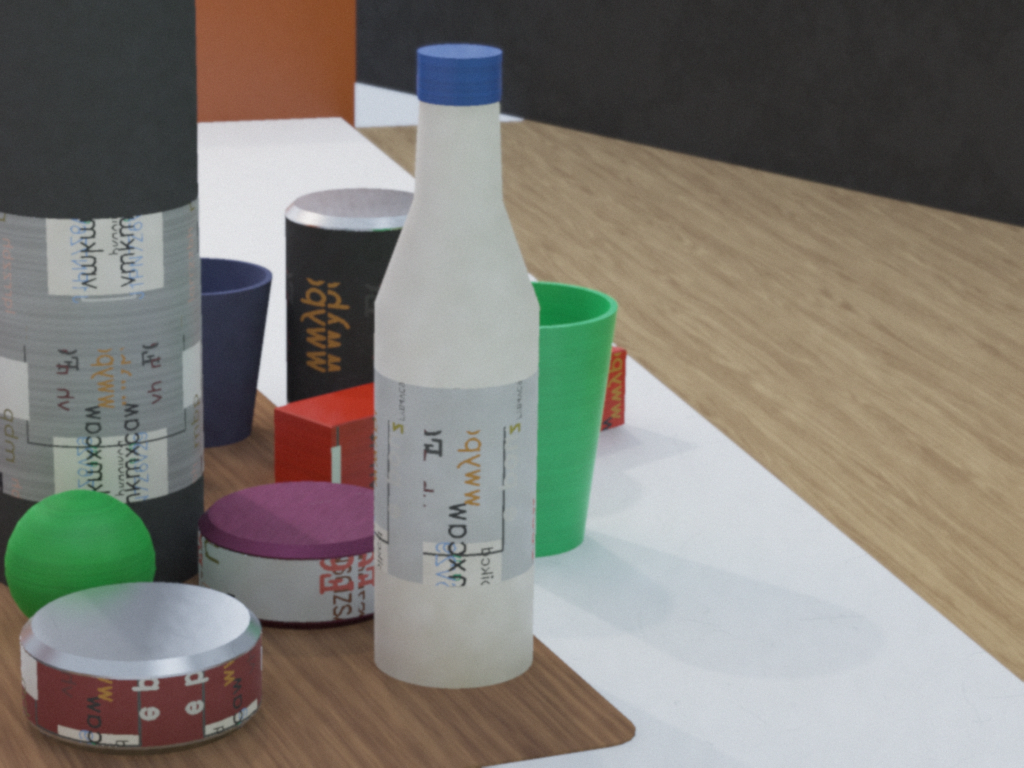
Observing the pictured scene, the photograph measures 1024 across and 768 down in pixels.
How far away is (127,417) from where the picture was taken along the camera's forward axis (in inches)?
42.02

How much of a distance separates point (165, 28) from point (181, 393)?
0.146m

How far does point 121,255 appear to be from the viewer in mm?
1049

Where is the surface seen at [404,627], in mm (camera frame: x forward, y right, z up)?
(1003, -40, -90)

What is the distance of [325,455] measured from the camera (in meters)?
1.190

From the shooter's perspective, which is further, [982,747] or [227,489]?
[227,489]

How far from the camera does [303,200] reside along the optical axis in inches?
50.61

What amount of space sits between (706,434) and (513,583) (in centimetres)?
32.9

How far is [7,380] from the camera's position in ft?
3.508

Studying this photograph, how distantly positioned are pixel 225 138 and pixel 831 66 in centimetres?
340.5

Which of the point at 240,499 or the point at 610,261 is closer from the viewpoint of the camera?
the point at 240,499

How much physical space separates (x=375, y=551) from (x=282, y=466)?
0.208 meters

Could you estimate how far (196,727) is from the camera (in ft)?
3.090

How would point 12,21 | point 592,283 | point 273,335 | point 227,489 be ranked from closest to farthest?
point 12,21, point 227,489, point 273,335, point 592,283

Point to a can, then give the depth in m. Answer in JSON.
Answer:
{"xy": [293, 553], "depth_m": 1.045}

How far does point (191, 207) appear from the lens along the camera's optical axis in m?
1.072

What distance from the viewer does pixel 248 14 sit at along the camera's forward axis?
6.673 ft

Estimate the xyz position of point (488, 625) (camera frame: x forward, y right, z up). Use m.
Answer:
(1.000, -0.009, -0.089)
